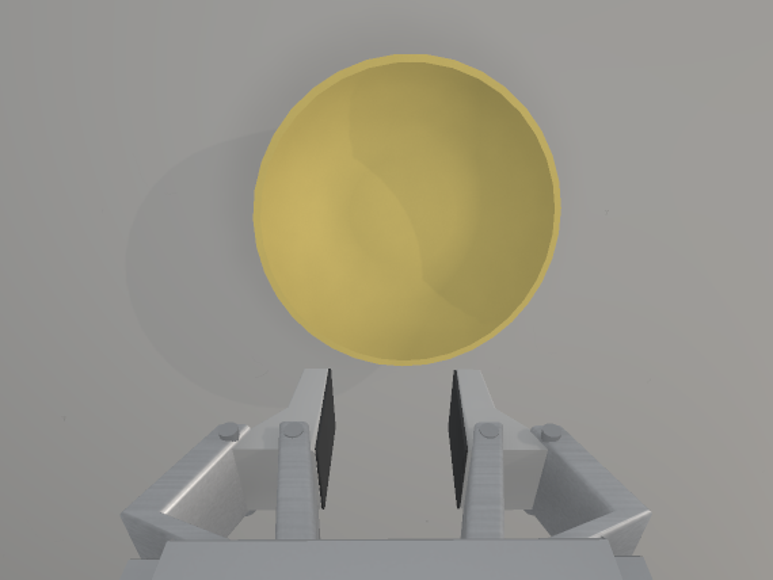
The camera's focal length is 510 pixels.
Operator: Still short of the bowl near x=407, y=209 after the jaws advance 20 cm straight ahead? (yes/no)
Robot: no
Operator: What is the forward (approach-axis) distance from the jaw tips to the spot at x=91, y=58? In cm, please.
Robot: 13.8 cm
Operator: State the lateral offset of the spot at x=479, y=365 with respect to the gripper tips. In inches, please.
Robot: 1.9 in right
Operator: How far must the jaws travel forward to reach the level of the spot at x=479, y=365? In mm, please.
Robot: 121 mm
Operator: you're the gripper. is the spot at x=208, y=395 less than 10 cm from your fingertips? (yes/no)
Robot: no
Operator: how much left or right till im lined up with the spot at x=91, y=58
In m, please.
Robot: 0.128 m left
